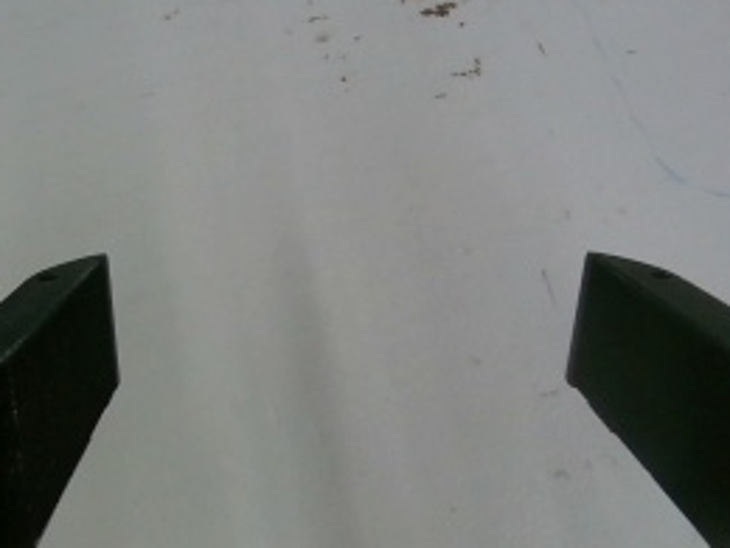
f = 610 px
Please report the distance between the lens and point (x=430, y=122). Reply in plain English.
About 25 cm.

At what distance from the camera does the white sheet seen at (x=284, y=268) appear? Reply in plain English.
It's about 23 cm away.

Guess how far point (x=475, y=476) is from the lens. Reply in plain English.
The depth is 22 cm.

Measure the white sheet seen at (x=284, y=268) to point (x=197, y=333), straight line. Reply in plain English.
Straight line: 4 cm.

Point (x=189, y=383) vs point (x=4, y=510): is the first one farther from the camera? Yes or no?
Yes

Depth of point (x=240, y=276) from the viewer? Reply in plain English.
I'd say 22 cm.

